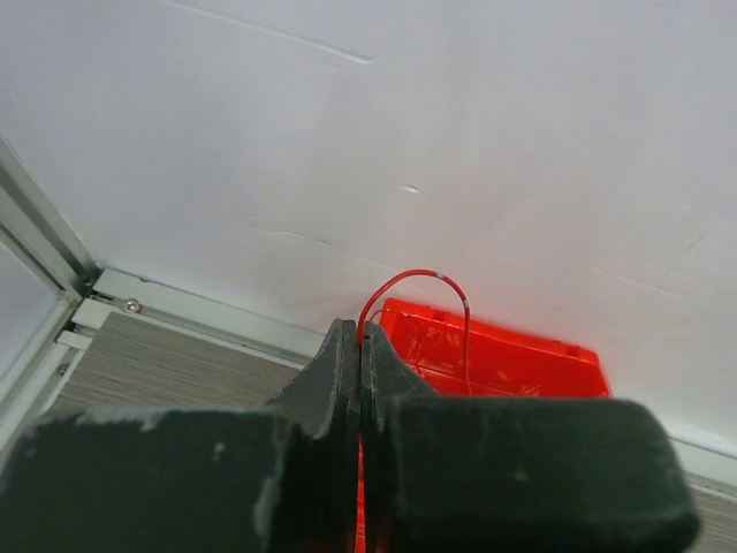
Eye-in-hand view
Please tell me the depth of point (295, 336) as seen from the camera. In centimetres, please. 36.5 centimetres
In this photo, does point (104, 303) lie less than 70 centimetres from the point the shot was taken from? Yes
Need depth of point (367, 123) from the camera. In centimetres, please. 18.4 centimetres
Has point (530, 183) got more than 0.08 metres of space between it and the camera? Yes
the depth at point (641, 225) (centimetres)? 19.2 centimetres
